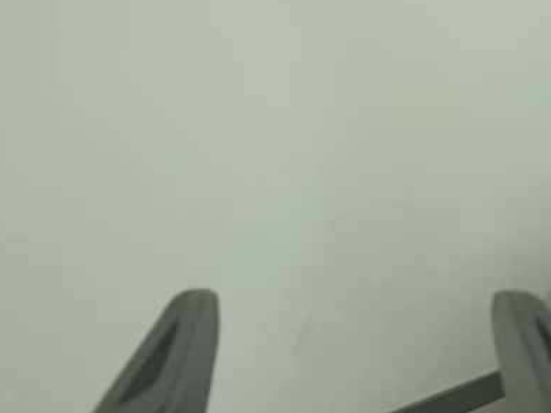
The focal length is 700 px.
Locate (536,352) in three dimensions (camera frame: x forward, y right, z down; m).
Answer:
(0.085, 0.034, 0.019)

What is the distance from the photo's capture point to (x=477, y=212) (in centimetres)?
80.1

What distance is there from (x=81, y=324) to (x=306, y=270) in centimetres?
23.1

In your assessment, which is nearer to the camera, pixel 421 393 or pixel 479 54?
pixel 479 54

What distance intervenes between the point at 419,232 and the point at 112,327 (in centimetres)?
34.6

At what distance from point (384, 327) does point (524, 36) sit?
1.203ft

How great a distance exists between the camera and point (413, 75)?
28.27 inches

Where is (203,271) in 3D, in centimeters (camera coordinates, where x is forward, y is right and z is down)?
(70.6, -7.0, 6.6)

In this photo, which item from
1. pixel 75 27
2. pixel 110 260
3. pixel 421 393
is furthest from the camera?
pixel 421 393

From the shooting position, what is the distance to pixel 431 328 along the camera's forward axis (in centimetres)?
83.3

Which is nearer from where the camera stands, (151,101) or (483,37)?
(151,101)

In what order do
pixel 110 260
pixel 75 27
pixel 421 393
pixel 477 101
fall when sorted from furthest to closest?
pixel 421 393 → pixel 477 101 → pixel 110 260 → pixel 75 27

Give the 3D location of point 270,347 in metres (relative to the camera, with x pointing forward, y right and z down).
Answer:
(0.763, -0.005, 0.156)

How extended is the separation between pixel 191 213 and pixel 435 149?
274 millimetres

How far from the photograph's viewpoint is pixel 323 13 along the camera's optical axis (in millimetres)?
668

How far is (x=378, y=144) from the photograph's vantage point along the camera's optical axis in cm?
73.0

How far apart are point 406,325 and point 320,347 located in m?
0.11

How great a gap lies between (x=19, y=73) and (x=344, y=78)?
0.29 m

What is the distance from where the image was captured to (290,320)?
0.76 m

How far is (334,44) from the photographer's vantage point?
681 mm

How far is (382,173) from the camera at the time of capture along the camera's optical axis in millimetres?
743

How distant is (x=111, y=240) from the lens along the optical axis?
26.39 inches

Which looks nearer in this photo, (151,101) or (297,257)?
(151,101)
